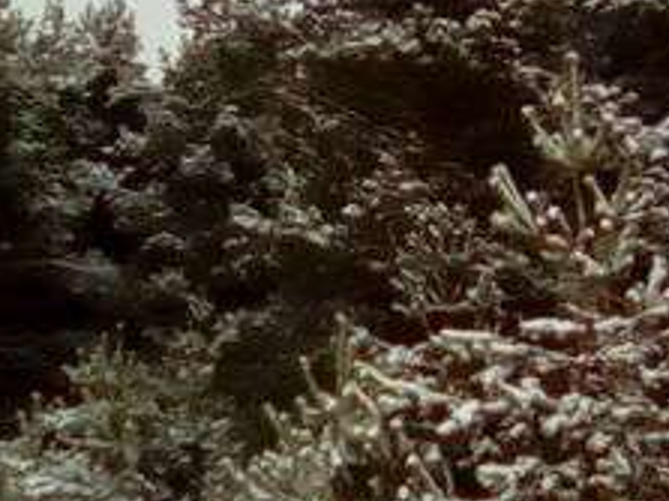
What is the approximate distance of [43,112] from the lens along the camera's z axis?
99.8ft

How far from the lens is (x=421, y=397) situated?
9.48m

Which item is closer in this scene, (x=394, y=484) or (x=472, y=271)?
(x=394, y=484)

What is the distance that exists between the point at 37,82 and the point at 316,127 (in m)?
12.8

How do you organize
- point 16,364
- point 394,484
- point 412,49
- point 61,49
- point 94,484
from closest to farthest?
point 394,484 → point 94,484 → point 412,49 → point 16,364 → point 61,49

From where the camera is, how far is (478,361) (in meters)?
10.3

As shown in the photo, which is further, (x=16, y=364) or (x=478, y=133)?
(x=16, y=364)

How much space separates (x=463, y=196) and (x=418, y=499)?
9918mm

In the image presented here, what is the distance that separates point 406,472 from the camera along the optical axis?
9391 millimetres

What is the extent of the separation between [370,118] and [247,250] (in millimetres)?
7075

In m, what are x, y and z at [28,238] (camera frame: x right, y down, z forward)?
(-5.80, -0.24, 28.68)

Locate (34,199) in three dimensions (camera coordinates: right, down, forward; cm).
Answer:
(-564, -98, 2848)

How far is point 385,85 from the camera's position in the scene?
18829 mm

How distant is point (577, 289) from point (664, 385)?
0.92 m

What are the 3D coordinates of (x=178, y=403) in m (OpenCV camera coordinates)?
(-1.71, 1.68, 16.72)

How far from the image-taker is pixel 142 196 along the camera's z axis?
2921 centimetres

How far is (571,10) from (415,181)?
15.2 feet

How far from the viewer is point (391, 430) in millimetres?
9436

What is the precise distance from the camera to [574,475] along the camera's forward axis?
9.15m

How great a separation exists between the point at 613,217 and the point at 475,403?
5.08 feet

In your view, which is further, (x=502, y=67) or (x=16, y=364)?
(x=16, y=364)

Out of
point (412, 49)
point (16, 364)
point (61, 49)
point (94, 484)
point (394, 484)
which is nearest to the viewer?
point (394, 484)

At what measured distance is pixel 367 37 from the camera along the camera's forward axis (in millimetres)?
18358
